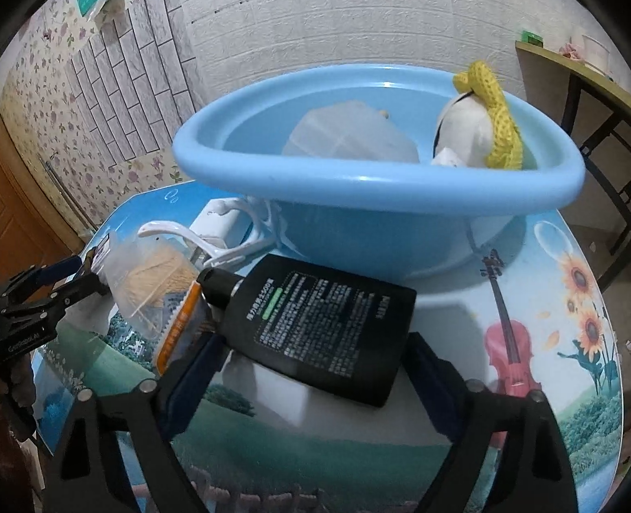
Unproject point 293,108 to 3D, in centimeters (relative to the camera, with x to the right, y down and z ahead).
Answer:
(-2.1, -14.4, 21.2)

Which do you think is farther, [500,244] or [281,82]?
[281,82]

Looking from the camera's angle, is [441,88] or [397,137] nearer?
[397,137]

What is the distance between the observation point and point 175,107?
61.3 cm

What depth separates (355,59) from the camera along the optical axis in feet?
1.59

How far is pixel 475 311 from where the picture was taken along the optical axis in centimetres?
12.3

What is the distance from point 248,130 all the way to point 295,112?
61 mm

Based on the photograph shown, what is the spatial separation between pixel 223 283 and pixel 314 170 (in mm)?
95

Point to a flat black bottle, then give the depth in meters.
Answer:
(320, 318), 0.110 meters

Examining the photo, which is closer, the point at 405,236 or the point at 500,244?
the point at 405,236

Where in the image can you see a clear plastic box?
(347, 132)

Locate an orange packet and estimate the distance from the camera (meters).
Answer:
[178, 328], 0.100 meters

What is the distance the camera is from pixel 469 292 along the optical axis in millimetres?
131

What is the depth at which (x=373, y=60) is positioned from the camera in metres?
0.48

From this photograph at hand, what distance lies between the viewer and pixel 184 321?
105 mm

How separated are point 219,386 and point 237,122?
185 millimetres

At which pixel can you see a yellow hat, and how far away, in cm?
(504,129), 8.1 cm

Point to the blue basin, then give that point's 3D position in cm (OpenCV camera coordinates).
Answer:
(355, 181), at (0.9, -1.6, 5.3)

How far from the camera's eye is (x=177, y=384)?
0.07 meters

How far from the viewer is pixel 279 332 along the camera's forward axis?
109 millimetres

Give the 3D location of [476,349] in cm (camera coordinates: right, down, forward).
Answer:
(8.8, 4.9, 10.8)

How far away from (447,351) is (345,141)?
11.3cm
